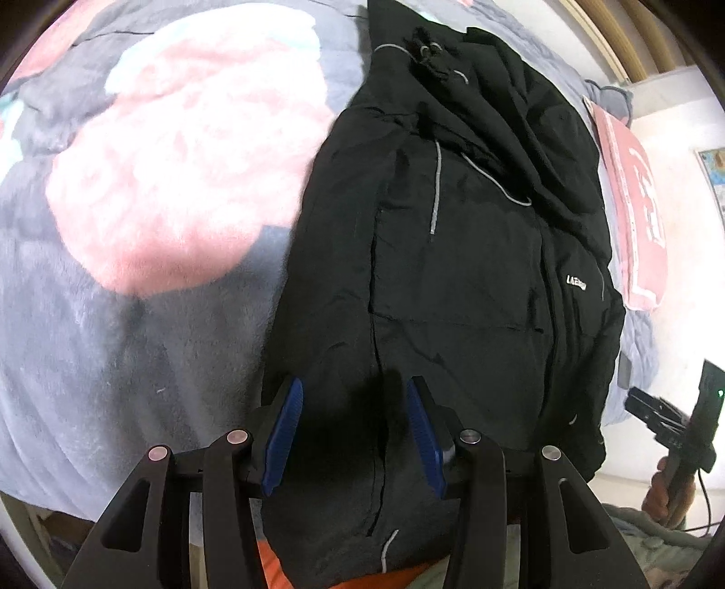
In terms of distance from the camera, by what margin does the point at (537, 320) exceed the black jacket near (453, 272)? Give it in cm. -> The additional distance from the camera to the point at (537, 320), beyond the black jacket near (453, 272), is 4 cm.
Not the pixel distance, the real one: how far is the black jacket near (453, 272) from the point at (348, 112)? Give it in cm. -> The point at (348, 112) lies at a distance from the black jacket near (453, 272) of about 12 cm.
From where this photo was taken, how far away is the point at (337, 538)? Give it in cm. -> The camera's distance to the point at (337, 538) comes out to 12 cm.
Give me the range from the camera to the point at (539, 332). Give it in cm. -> The distance between the lens and the point at (539, 332) is 21 cm.
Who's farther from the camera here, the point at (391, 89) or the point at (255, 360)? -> Seen from the camera, of the point at (391, 89) and the point at (255, 360) the further one is the point at (391, 89).
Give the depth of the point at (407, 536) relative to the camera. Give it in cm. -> In this image, the depth of the point at (407, 536) is roughly 14 cm.
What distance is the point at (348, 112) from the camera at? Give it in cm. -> Measured from the camera, the point at (348, 112) is 14 cm away.
